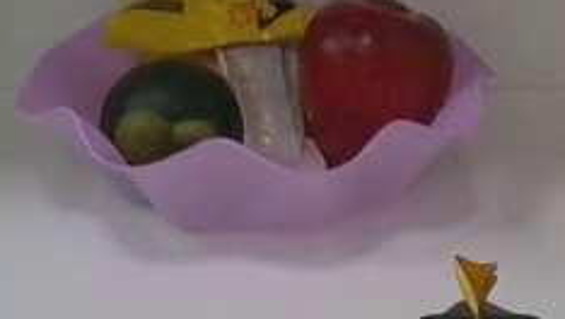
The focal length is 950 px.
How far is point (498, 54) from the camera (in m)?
0.581
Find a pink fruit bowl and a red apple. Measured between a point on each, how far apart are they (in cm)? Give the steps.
Pink fruit bowl: pixel (216, 184), depth ≈ 38.5 cm
Red apple: pixel (377, 59), depth ≈ 44.1 cm
Gap in the image plane ≈ 8.3 cm
Depth gap = 44.1 - 38.5 = 5.6 cm
Distance = √(gap in the image plane² + depth gap²) = √(8.3² + 5.6²) = 10.0 cm
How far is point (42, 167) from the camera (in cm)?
45.7
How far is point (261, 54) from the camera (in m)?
0.456
